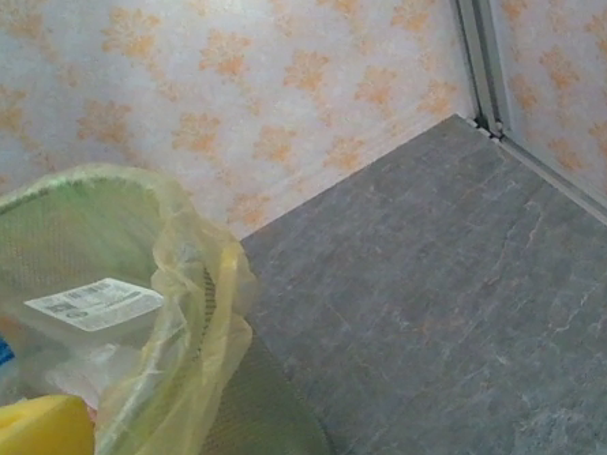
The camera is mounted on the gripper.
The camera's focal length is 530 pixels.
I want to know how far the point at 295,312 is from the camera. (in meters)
0.587 m
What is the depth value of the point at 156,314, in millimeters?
337 mm
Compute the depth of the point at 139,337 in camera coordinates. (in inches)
12.3 in
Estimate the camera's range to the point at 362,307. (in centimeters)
55.6 cm
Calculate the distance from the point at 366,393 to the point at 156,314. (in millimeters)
234 mm
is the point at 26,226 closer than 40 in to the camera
Yes
